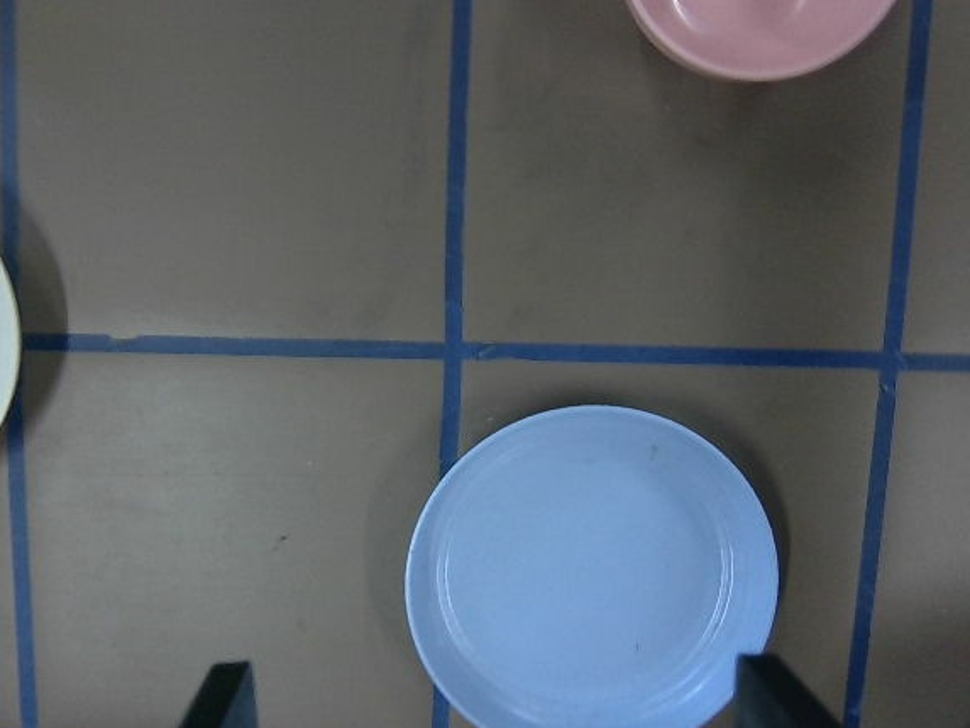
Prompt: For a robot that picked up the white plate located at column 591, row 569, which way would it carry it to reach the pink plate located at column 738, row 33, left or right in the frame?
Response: right

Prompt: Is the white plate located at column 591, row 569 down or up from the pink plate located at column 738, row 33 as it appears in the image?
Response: down

